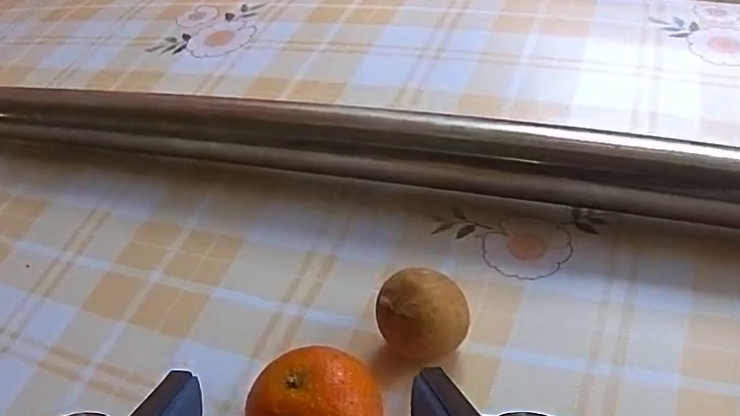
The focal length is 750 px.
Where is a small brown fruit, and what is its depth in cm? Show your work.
Pixel: (420, 312)
Edge pixels: (378, 327), (466, 298)
Span in pixels = √((466 − 378)² + (327 − 298)²) = 93 px
Physical span ≈ 2.7 cm
Depth = focal length × physical span / span in pixels = 750 × 2.7 / 93 = 21.8 cm
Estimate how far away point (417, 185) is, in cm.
27.4
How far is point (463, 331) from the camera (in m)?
0.215
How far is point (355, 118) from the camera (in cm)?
27.8
